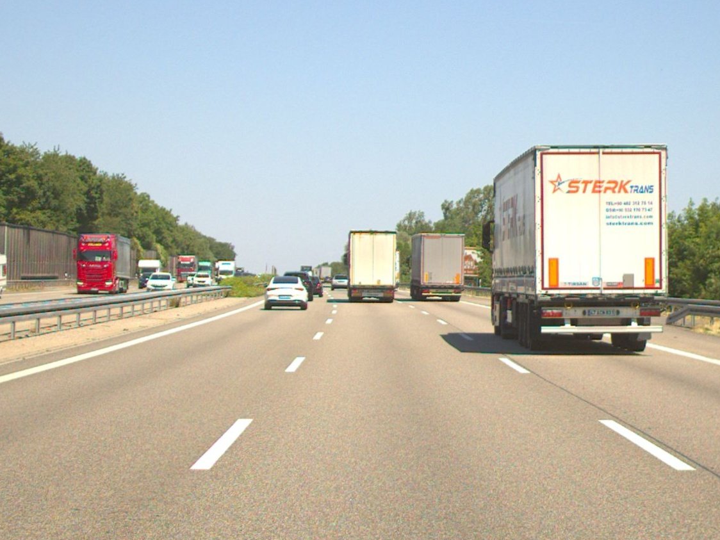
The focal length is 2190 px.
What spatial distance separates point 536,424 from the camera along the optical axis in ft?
72.2

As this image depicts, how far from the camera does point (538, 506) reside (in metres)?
14.2

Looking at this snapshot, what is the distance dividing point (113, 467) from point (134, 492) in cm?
201

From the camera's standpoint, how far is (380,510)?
45.9ft

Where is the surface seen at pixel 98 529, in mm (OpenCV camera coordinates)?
(-1534, 1510, 12907)

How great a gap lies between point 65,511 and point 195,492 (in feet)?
4.63

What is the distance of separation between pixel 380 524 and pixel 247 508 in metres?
1.18

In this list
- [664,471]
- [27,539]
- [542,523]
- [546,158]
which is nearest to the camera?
[27,539]

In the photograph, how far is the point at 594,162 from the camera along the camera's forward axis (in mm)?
41241

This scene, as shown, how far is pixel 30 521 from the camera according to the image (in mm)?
13278

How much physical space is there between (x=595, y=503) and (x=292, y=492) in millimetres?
2134

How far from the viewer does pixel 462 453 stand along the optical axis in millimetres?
18621

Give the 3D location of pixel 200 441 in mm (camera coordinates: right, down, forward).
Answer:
(-1412, 1501, 19413)

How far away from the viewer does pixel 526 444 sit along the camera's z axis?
19.5 metres

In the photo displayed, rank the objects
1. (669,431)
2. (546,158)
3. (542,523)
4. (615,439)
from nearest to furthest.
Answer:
1. (542,523)
2. (615,439)
3. (669,431)
4. (546,158)

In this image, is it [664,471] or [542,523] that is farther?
[664,471]

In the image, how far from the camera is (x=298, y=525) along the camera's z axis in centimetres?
1314

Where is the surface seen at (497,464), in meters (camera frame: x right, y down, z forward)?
(1.09, 1.54, 17.43)

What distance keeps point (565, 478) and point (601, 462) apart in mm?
1395

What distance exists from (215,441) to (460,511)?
19.2 feet

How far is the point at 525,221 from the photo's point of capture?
51.2 meters

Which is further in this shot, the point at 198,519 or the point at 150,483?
the point at 150,483

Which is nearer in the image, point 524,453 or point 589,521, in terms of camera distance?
point 589,521
